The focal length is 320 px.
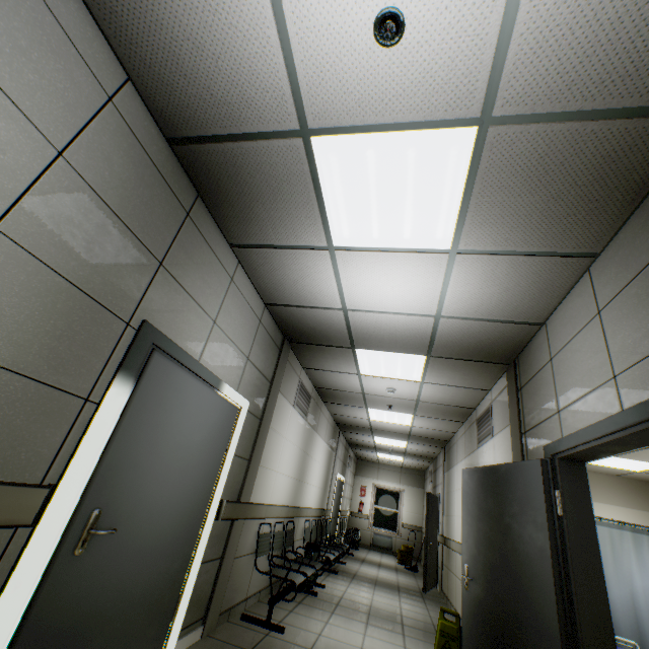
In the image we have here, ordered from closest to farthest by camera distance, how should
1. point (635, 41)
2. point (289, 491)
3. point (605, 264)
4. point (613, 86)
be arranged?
point (635, 41) → point (613, 86) → point (605, 264) → point (289, 491)

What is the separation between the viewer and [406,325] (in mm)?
3705

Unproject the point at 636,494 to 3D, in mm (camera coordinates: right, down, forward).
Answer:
(7522, 4098, 7828)

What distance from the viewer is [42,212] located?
152cm

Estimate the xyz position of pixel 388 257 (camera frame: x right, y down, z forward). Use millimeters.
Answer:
(552, -578, 2779)

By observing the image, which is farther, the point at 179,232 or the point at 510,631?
the point at 510,631

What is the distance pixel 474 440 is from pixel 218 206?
18.1 feet

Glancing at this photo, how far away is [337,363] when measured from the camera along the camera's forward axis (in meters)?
5.14

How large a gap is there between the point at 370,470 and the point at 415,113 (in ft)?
49.6

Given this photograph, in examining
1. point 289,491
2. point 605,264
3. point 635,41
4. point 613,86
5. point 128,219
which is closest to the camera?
point 635,41

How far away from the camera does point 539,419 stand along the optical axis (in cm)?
311

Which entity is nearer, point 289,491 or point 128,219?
point 128,219

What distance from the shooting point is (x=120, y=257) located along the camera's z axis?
6.39 ft

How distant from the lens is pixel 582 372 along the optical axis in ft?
8.02

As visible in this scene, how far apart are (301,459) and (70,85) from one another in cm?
589

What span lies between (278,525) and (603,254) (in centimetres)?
537

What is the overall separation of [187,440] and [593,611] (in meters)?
3.19

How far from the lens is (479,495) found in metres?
3.56

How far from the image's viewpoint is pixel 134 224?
79.7 inches

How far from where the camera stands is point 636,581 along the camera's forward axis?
405 cm

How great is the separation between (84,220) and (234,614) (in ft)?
14.7

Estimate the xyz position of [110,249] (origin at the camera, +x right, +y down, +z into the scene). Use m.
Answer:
(-1.24, -0.43, 1.88)

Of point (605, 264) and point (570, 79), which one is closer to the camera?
point (570, 79)
